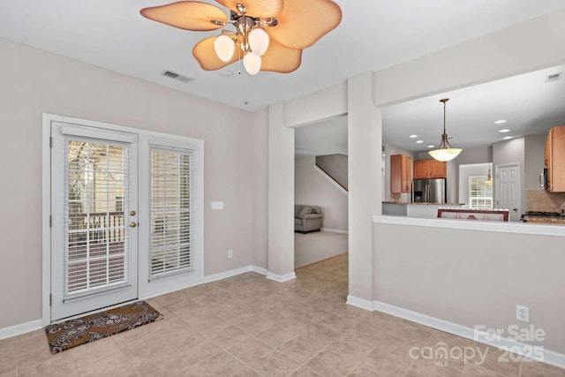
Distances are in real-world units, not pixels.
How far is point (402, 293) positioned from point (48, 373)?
3.10 metres

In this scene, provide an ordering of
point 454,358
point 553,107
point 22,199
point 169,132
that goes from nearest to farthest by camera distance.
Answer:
1. point 454,358
2. point 22,199
3. point 169,132
4. point 553,107

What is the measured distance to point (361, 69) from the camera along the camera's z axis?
309cm

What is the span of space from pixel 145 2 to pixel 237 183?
9.04ft

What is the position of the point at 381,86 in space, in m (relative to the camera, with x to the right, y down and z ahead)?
(1.11, -1.14, 3.10)

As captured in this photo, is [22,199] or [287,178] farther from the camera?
[287,178]

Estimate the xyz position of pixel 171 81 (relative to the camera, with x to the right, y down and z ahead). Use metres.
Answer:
(-1.38, -1.33, 3.46)

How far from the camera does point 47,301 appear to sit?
270cm

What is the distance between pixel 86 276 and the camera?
295 cm

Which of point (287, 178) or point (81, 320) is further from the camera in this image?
point (287, 178)

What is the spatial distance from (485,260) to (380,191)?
1.19 metres

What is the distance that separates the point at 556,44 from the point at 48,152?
177 inches

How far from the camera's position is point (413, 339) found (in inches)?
97.4

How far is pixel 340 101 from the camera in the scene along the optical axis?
351 centimetres

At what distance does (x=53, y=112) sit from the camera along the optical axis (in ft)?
9.10

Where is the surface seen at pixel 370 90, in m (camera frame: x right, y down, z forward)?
(0.98, -1.10, 3.12)

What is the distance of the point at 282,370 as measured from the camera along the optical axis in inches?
81.0

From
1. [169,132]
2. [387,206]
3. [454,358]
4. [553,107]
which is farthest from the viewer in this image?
[387,206]

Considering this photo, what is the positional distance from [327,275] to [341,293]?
79 centimetres

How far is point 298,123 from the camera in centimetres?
403

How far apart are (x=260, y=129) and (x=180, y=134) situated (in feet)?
4.39

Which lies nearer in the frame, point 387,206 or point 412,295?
point 412,295

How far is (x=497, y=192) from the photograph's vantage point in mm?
6918
